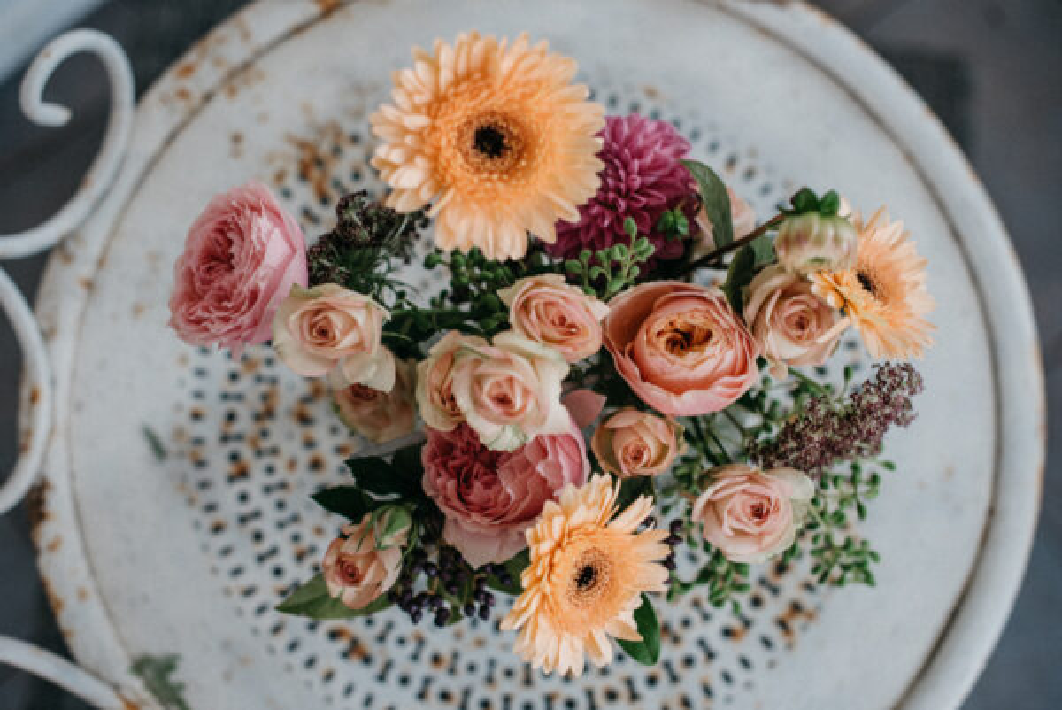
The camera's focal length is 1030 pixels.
Grasp planning: width of the mauve astilbe plume at (845, 424) (centimetres)?
approximately 3 centimetres
Which is bigger in real life, the flower bouquet at (569, 362) or the peach garden rose at (236, 270)?
the flower bouquet
Verify: width of the orange gerbera daisy at (489, 142) > 20 centimetres?
no
Along the viewing direction, how far away is the magenta dahlia at (632, 188) (centimetres)?
approximately 45 centimetres
What does the magenta dahlia at (632, 188) measure across (centimetres)?
approximately 7 centimetres
